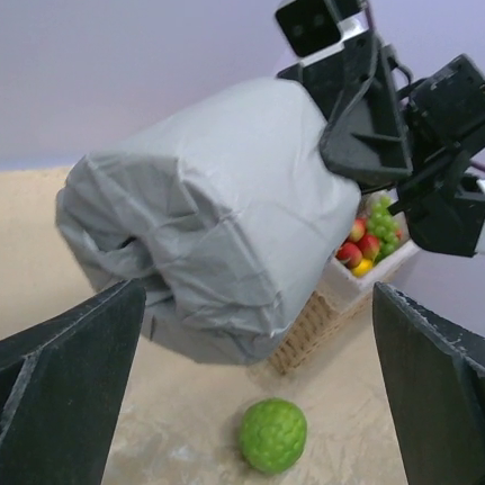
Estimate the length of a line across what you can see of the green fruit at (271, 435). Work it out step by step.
Actual span: about 6.9 cm
Edges: (241, 427), (304, 445)
Span in pixels = sqrt((304 - 241)^2 + (445 - 427)^2) = 66 px
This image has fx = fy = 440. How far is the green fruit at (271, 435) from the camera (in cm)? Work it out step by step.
Distance = focal length * actual span / span in pixels = 440 * 6.9 / 66 = 46.0 cm
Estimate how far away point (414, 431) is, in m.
0.103
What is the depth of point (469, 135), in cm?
34.3
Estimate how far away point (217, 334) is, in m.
0.175
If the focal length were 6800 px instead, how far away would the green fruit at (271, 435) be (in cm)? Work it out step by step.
Distance = focal length * actual span / span in pixels = 6800 * 6.9 / 66 = 710.9 cm
